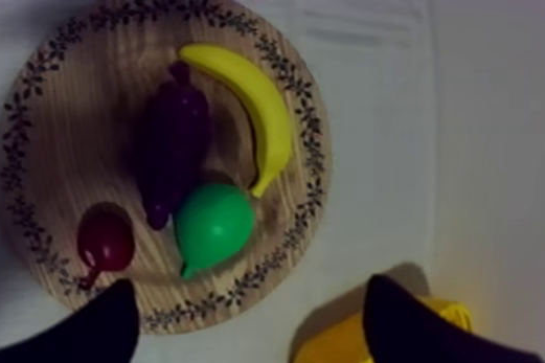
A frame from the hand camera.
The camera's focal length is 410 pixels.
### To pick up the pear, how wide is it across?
It's about 2.5 inches across.

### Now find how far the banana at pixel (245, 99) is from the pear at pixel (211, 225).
Looks like 4.4 inches.

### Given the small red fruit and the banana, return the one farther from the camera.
Farther: the banana

